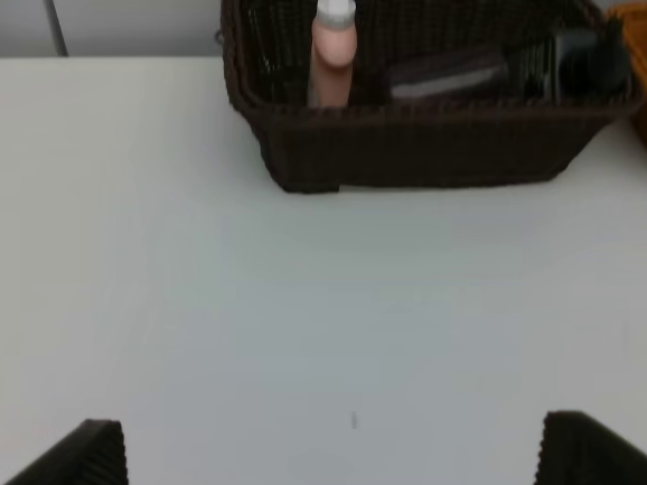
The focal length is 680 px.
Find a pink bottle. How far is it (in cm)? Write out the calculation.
Location: (334, 26)
Edge pixels: (312, 51), (354, 54)
Size in pixels = sqrt((354 - 312)**2 + (54 - 51)**2) = 42 px
Actual size ~ 3.1 cm
Distance = focal length * actual size / size in pixels = 680 * 3.1 / 42 = 50.2 cm
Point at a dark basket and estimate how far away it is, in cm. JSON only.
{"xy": [472, 143], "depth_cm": 49.5}
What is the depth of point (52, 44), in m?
0.65
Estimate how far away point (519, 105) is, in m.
0.46
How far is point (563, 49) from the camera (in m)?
0.48
